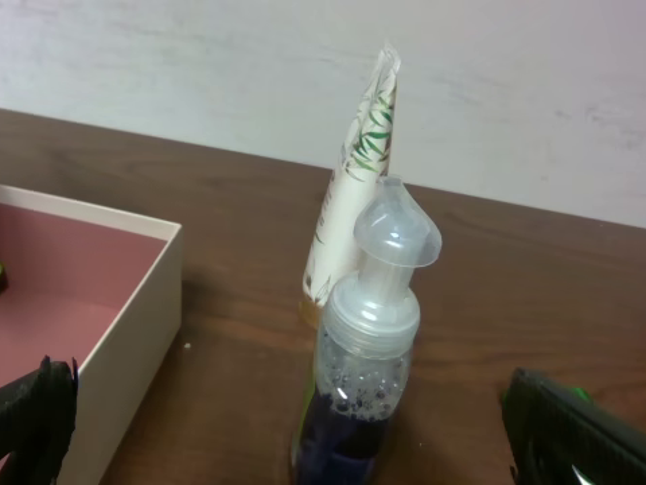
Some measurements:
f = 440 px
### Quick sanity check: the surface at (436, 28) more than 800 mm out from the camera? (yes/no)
no

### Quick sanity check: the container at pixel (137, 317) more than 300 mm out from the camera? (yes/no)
no

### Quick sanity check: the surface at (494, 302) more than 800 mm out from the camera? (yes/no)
no

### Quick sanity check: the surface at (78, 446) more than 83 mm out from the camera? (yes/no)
yes

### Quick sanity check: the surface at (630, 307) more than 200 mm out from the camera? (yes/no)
yes

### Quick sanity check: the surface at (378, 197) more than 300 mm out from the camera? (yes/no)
no

